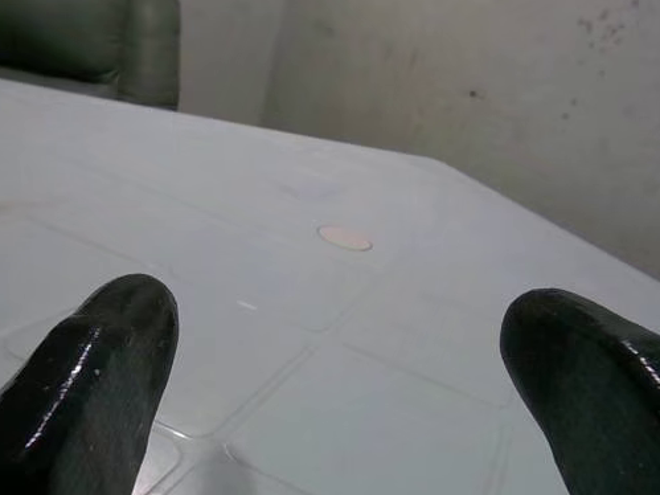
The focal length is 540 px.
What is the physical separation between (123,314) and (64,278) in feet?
0.780

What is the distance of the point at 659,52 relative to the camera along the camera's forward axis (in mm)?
851

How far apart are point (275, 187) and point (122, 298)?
1.551 feet

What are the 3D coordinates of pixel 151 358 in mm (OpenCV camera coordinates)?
(-29, 18, 84)

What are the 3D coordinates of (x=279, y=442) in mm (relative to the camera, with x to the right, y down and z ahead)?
(-21, 84, 224)

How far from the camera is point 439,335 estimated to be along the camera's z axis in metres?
0.358

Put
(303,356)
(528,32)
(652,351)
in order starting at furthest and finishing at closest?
(528,32)
(303,356)
(652,351)

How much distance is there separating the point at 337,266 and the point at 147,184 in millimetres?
183

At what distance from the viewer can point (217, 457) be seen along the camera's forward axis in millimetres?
207

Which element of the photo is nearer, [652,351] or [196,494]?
[652,351]

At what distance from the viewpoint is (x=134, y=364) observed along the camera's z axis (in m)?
0.076

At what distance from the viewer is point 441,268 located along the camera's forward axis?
473 mm

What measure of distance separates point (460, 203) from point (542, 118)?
27.3 centimetres

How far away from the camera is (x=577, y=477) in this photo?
0.081 meters

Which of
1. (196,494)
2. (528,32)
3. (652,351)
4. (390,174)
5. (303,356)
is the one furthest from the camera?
(528,32)

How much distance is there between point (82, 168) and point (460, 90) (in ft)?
2.591

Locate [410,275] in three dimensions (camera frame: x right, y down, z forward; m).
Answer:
(0.066, 0.024, 0.437)

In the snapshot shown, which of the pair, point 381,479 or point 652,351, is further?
point 381,479

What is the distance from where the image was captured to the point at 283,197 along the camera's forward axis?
1.731ft

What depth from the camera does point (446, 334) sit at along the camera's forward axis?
0.363 metres

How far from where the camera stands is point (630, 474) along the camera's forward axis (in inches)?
2.74

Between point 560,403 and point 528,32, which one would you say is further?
point 528,32

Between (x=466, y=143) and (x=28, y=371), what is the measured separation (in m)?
1.030
